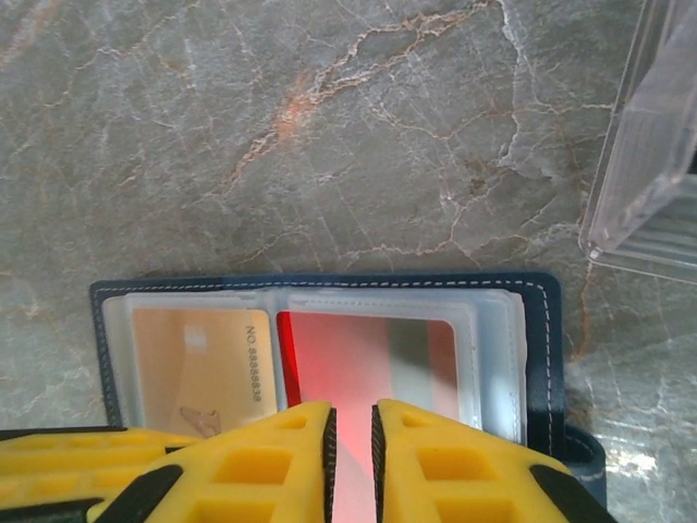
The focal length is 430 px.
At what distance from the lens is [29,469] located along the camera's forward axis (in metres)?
0.106

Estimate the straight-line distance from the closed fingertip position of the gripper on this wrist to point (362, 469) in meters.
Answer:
0.040

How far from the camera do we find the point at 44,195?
0.176 m

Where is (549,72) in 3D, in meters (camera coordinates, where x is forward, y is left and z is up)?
(0.099, -0.046, 0.043)

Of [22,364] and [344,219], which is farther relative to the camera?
[22,364]

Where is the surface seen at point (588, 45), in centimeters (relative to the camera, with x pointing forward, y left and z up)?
(9.5, -5.3, 4.8)

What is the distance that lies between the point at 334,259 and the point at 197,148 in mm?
61

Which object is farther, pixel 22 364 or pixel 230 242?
pixel 22 364

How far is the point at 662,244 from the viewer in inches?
3.77

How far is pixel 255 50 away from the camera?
5.02 inches

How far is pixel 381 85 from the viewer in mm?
115

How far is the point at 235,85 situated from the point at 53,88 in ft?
0.283

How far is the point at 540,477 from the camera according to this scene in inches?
2.36

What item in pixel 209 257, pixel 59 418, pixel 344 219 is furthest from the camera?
pixel 59 418

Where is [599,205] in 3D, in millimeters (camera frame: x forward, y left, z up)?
(99, -58, 12)

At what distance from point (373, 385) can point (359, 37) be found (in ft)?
0.310

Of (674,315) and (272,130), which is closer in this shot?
(674,315)

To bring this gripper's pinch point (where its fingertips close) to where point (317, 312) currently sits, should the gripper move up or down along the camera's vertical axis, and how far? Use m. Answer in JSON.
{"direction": "up", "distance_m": 0.020}

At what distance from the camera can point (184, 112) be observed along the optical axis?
0.464 ft

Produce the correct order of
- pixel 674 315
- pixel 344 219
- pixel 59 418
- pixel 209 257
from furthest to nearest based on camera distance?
1. pixel 59 418
2. pixel 209 257
3. pixel 344 219
4. pixel 674 315

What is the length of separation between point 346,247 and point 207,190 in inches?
2.11

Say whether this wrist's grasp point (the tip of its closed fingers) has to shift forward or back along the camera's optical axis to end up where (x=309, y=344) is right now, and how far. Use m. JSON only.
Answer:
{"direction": "forward", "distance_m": 0.030}

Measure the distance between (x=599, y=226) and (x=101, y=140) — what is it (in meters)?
0.167

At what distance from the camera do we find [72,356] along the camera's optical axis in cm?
18.6

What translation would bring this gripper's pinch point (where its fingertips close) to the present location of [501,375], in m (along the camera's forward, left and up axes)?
(0.008, -0.035, 0.007)

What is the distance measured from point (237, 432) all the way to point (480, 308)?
0.060 meters

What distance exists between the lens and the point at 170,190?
0.149 metres
